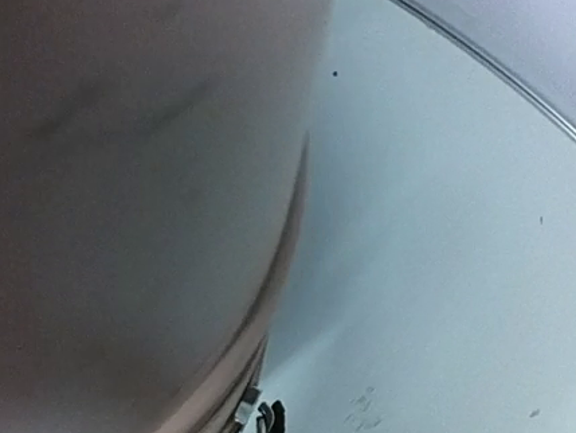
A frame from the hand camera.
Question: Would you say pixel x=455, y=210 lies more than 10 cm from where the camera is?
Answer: Yep.

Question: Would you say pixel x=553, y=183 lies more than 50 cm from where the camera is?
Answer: Nope.

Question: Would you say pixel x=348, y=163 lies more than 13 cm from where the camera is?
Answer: Yep.

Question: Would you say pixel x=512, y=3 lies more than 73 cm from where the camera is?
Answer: Nope.

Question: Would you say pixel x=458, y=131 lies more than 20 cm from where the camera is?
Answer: Yep.

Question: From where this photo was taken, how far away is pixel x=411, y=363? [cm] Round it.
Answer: 21

